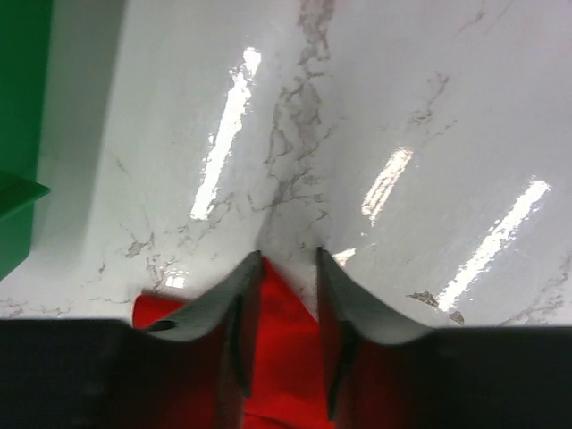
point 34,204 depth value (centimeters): 14.7
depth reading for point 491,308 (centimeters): 15.8
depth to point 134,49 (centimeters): 11.8
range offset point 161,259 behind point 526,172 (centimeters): 2.9
